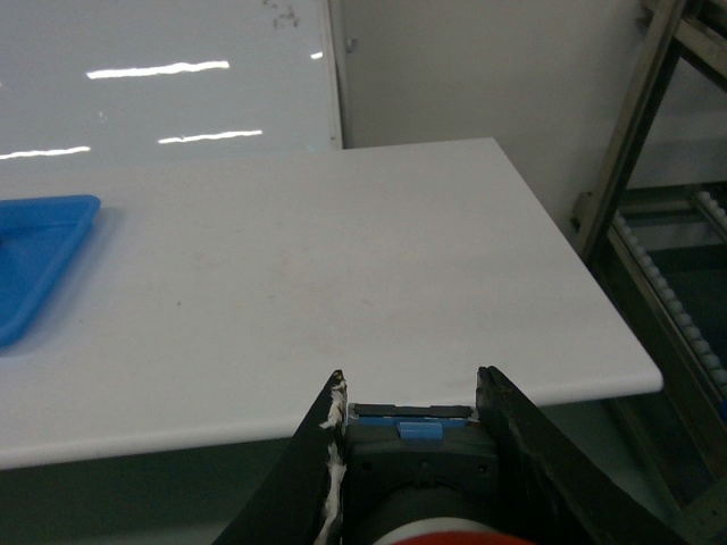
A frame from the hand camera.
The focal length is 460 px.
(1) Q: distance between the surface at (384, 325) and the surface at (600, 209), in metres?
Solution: Approx. 0.90 metres
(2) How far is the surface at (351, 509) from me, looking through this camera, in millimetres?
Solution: Approx. 81 millimetres
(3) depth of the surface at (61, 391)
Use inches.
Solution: Approx. 17 inches
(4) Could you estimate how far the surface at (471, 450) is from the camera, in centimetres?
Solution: Approx. 8 centimetres
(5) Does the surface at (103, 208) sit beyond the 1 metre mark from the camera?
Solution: No
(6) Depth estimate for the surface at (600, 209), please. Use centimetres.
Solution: Approx. 114 centimetres
